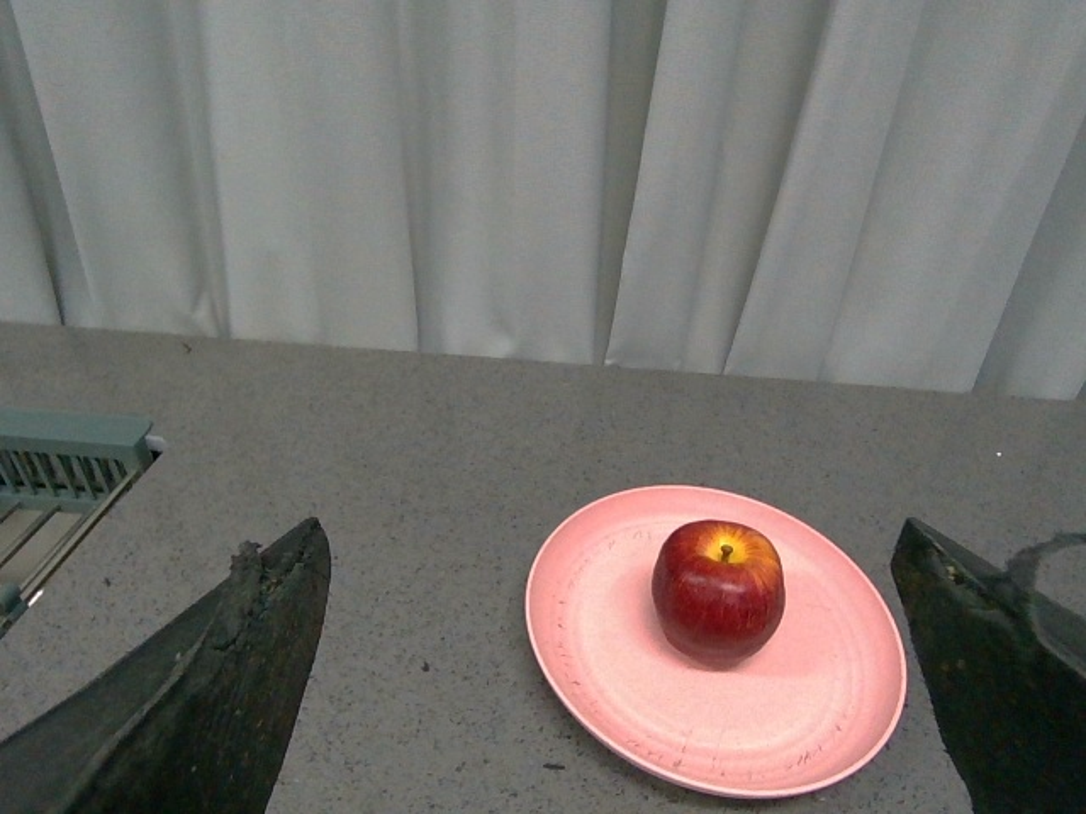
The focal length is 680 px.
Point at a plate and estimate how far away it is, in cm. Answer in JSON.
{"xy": [596, 628], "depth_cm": 42.5}
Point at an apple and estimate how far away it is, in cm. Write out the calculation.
Pixel: (718, 589)
Endpoints: (718, 521), (718, 662)
Size in the image = 662 − 521 = 141 px
Physical size ≈ 8.1 cm
Distance from the camera = focal length × physical size ÷ size in the image = 680 × 8.1 ÷ 141 = 39.1 cm
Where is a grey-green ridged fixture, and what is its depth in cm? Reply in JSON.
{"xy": [60, 467], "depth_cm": 59.3}
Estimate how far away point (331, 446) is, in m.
0.588
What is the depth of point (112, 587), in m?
0.447
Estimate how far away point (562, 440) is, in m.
0.609
